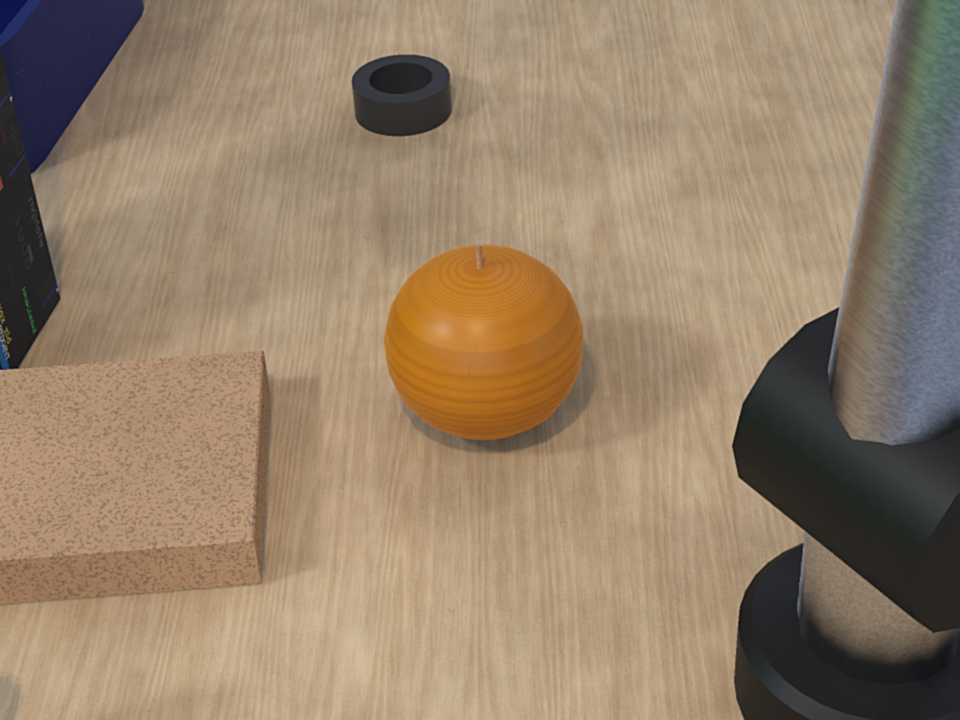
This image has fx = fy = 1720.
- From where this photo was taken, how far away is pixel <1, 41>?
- Pixel <1, 41> sits 0.805 m from the camera.
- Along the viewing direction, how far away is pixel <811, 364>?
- The z-distance from the camera to pixel <811, 364> is 0.494 m.
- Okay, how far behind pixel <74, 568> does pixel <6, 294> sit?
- The distance from the camera to pixel <6, 294> minus the distance to pixel <74, 568> comes out to 0.100 m.
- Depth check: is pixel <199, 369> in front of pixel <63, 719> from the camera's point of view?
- nope
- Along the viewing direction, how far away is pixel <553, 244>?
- Pixel <553, 244> is at a depth of 0.777 m.
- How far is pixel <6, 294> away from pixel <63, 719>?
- The distance of pixel <6, 294> from pixel <63, 719> is about 0.205 m.
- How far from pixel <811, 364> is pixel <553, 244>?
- The Euclidean distance from pixel <553, 244> to pixel <811, 364> measures 0.295 m.
